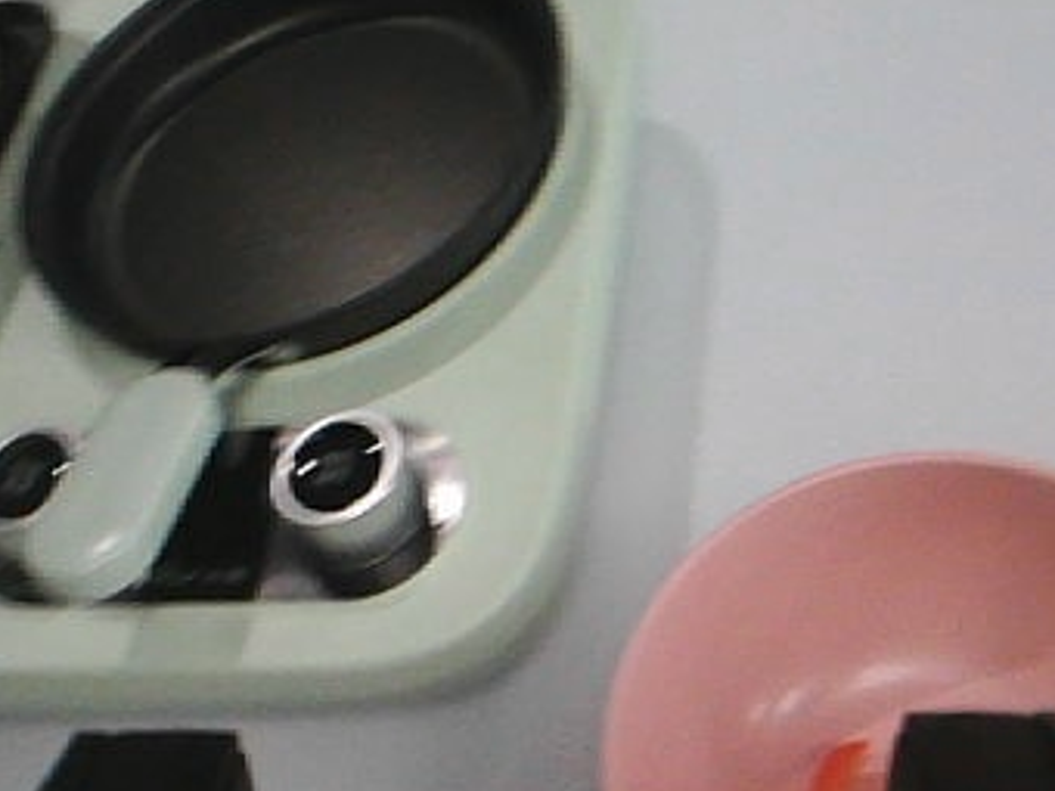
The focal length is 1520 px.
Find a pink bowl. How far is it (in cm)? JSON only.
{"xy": [882, 594], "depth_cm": 36.0}
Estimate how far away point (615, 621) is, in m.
0.409
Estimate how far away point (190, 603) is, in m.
0.375
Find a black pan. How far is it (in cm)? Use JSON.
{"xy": [296, 147], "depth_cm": 46.4}
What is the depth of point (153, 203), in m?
0.465
